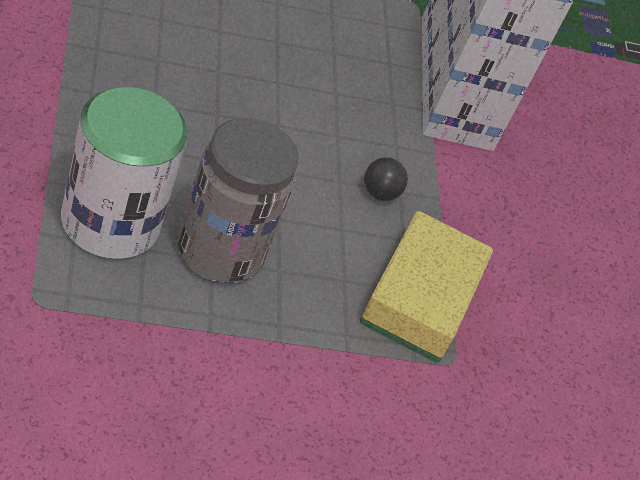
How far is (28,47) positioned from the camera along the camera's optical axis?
44.62 inches

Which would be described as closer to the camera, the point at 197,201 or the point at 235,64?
the point at 197,201

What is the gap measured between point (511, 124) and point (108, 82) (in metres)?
0.358

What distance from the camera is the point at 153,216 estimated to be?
0.993 meters

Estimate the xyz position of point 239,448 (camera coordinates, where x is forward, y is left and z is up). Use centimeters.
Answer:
(94.5, 5.4, -14.1)

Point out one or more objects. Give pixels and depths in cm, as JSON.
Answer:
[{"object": "jar", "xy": [237, 200], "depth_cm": 95.6}, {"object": "ball", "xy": [385, 179], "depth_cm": 110.4}]

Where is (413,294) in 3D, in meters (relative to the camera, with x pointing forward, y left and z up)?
(1.027, -0.069, -0.040)

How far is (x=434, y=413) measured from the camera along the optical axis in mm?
1008

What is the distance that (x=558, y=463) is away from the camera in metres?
1.010

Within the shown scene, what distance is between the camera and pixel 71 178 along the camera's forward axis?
3.225 feet

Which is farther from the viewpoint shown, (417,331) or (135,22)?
(135,22)

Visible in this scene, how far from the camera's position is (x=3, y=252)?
99.5cm

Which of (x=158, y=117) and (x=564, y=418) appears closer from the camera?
(x=158, y=117)

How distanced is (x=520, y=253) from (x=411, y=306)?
15.6 cm

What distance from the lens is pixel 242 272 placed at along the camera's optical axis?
3.343ft

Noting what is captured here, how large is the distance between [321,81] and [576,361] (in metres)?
0.328

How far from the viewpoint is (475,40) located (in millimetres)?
1112

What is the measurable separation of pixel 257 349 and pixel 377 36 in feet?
1.252
